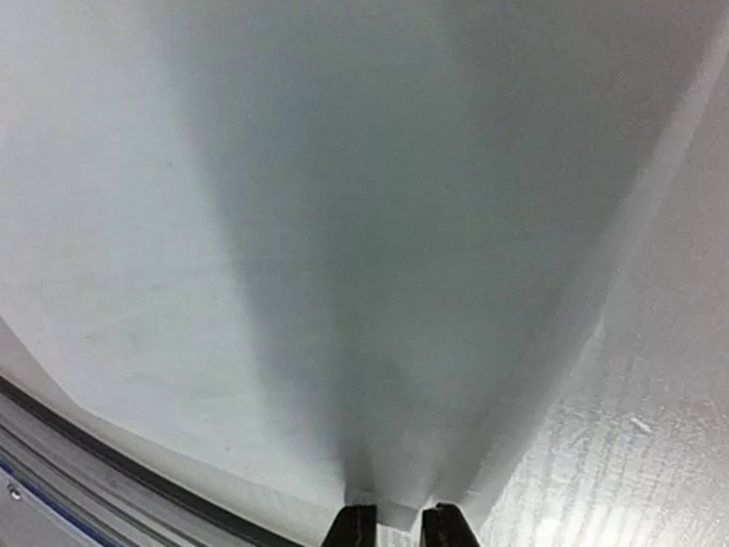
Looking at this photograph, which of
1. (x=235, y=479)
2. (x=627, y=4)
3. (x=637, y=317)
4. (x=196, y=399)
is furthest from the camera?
(x=235, y=479)

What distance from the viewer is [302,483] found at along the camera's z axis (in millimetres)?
144

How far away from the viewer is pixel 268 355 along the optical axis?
0.382 ft

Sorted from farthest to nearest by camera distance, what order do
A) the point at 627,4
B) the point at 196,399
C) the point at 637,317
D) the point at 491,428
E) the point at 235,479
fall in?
the point at 235,479, the point at 196,399, the point at 491,428, the point at 637,317, the point at 627,4

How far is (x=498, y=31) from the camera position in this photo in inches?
2.55

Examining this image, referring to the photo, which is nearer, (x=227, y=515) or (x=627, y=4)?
(x=627, y=4)

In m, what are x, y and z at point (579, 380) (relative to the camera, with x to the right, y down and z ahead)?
(0.035, 0.018, 0.090)

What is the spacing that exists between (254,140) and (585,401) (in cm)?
6.9

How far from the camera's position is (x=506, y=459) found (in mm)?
107

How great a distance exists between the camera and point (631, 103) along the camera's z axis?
0.211ft

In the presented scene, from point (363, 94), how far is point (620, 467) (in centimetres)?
7.8

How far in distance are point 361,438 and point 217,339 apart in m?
0.04

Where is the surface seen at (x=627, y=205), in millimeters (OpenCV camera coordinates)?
(35, -9, 72)

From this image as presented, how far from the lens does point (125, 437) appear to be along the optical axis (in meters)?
0.19

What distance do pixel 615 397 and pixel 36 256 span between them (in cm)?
14.8

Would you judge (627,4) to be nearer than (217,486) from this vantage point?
Yes

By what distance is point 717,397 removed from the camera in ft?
0.26

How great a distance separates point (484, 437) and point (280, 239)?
0.05m

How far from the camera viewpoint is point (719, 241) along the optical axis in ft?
0.22

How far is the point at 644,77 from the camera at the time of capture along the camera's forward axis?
6.2 cm

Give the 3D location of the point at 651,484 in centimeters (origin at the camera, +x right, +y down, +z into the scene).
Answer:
(5.2, 4.0, 9.5)

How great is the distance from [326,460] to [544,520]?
0.165 feet

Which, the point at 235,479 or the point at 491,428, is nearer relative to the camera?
the point at 491,428
